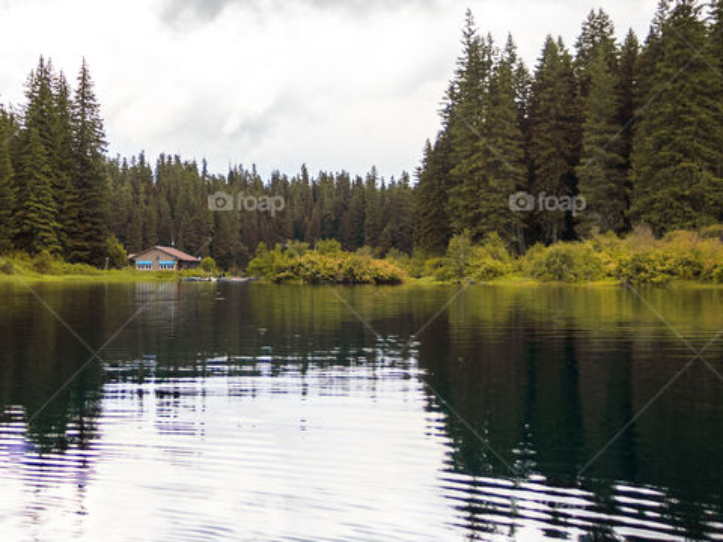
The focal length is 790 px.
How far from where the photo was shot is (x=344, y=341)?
2673 cm

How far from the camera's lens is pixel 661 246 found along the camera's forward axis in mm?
61980

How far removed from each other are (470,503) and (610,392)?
829 cm

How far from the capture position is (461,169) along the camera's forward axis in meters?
81.0

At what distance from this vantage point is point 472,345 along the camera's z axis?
25023 mm

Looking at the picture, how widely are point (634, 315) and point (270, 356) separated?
19.0m

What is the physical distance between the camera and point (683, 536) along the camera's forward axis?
28.9 ft

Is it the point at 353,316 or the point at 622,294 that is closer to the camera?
the point at 353,316

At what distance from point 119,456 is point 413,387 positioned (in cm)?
805

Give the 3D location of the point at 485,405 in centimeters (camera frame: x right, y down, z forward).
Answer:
(222, 250, 1559)

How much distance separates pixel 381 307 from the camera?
145ft

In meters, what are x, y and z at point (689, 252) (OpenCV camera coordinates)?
(22.15, -1.43, 60.00)

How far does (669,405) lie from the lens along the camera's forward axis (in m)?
15.7

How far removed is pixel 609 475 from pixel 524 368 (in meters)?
9.40

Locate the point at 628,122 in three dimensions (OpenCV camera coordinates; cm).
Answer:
(2361, -1357, 7683)

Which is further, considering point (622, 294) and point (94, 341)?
point (622, 294)

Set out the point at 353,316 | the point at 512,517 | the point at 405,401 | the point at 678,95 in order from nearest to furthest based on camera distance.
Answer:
the point at 512,517
the point at 405,401
the point at 353,316
the point at 678,95

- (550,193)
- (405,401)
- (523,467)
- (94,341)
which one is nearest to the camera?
(523,467)

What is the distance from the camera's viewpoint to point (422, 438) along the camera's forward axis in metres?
12.8

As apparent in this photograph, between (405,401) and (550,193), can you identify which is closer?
(405,401)

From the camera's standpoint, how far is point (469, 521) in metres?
8.93

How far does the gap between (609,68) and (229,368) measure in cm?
7341

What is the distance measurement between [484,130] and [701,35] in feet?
67.9
